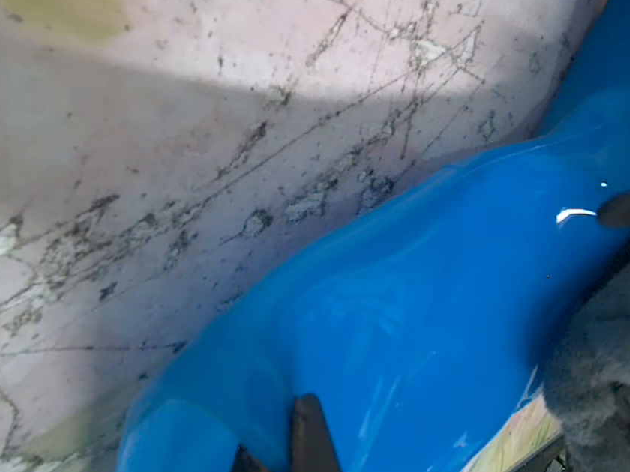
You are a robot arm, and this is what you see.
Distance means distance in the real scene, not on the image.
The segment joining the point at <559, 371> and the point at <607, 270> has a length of 1.7 inches.
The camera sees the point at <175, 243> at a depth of 5.4 inches.
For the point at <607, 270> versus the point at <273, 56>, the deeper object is the point at <607, 270>.
